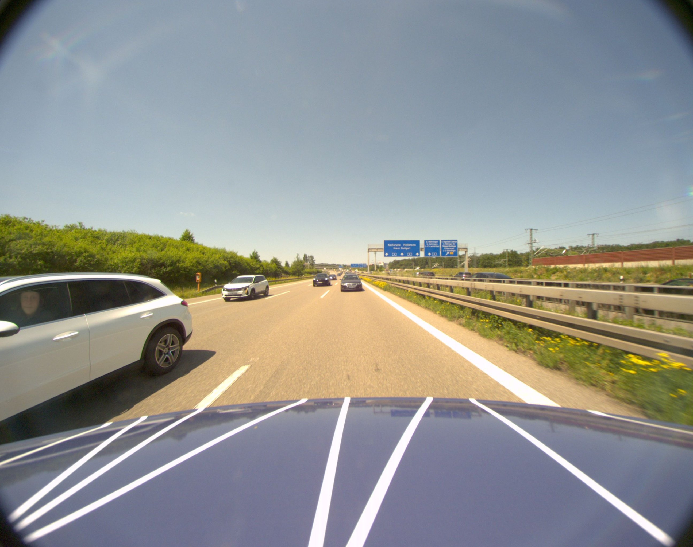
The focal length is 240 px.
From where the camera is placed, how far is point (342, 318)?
8.98 meters

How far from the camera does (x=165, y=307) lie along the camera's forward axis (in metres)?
4.21

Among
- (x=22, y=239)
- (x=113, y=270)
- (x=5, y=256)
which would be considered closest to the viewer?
(x=5, y=256)

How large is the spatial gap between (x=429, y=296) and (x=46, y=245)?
26862 millimetres

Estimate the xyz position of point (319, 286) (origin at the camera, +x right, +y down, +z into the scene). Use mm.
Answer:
(-3442, 1303, 29815)

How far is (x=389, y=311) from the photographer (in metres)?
10.1

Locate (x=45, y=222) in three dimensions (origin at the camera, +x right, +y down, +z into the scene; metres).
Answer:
(-29.00, -5.18, 23.32)

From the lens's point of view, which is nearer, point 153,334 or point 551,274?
point 153,334

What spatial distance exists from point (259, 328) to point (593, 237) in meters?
99.8

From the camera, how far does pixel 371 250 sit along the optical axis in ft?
198

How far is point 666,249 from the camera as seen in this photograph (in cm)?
2890

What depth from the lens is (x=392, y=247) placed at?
59935 mm

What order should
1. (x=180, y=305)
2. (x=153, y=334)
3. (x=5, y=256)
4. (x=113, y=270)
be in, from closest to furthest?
(x=153, y=334) → (x=180, y=305) → (x=5, y=256) → (x=113, y=270)

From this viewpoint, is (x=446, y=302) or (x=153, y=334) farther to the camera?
(x=446, y=302)

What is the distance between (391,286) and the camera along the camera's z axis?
18.6 m

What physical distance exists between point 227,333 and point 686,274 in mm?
43294

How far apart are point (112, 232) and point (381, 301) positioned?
34700 millimetres

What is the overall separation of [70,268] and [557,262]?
64526 millimetres

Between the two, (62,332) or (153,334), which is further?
(153,334)

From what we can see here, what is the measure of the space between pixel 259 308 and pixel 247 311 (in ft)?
3.60

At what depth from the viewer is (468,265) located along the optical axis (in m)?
60.3

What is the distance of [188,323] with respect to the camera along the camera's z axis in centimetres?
457

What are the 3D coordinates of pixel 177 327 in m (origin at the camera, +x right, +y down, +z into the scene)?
(-2.95, 0.89, 4.21)
